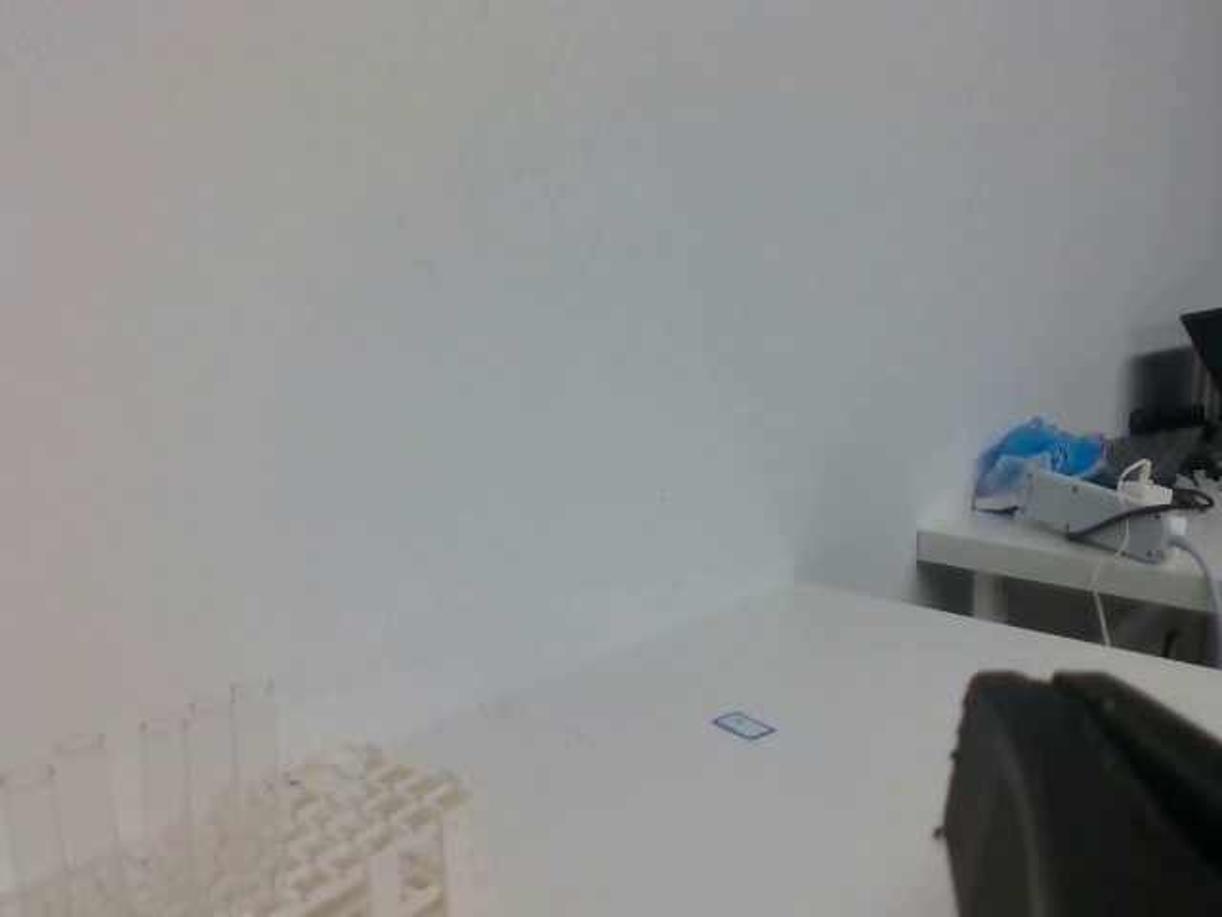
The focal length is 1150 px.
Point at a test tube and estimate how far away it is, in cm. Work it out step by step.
Position in the image: (83, 772)
Edge pixels: (64, 831), (115, 823)
Span in the image = √((115 - 64)² + (831 - 823)²) = 52 px
True span ≈ 1.3 cm
Depth = focal length × true span / span in the image = 1150 × 1.3 / 52 = 28.8 cm
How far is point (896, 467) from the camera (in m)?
0.788
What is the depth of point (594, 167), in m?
0.567
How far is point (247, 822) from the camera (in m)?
0.353
